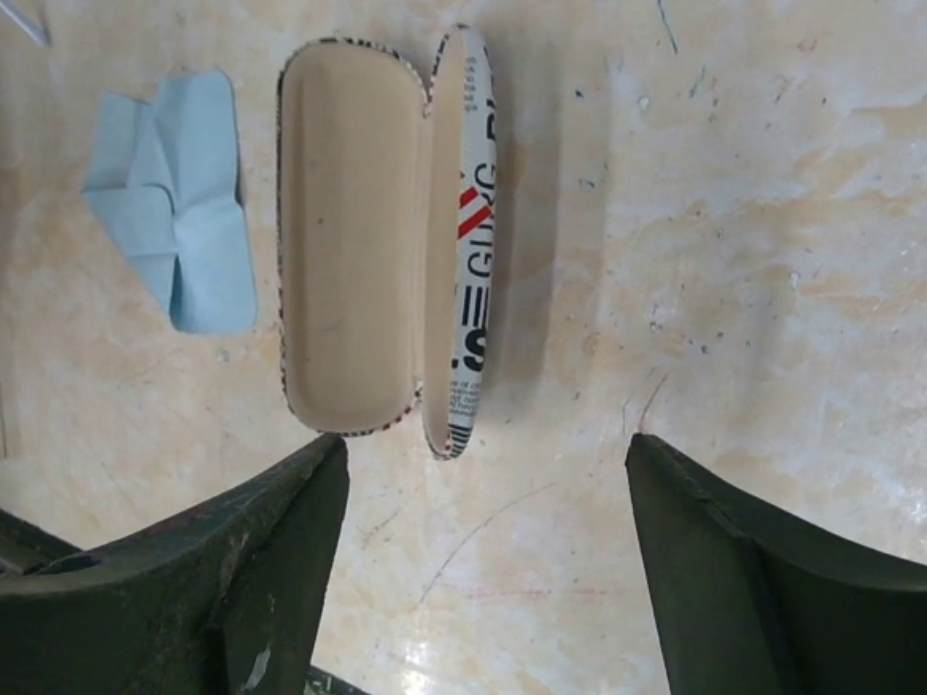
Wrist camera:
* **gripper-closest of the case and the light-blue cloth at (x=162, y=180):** The case
